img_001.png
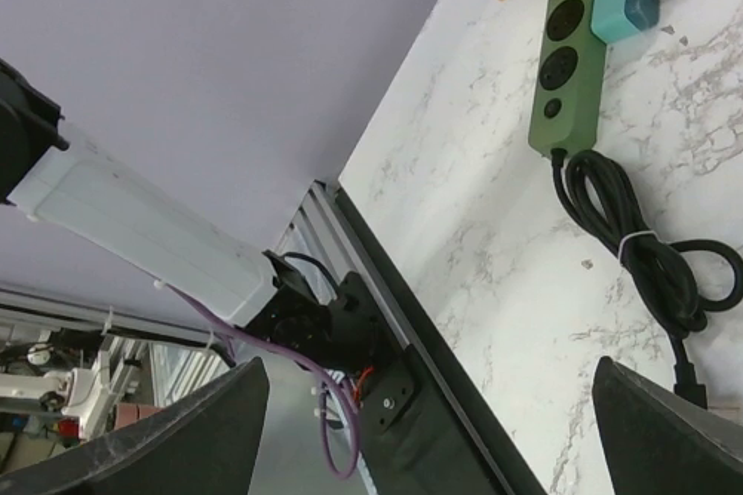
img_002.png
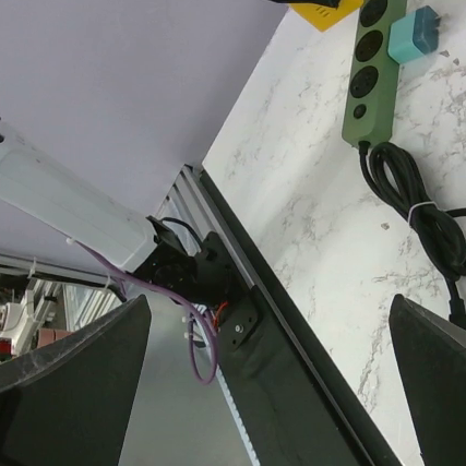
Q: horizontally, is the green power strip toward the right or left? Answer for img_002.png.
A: right
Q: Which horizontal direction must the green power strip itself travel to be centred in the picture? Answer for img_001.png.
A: left
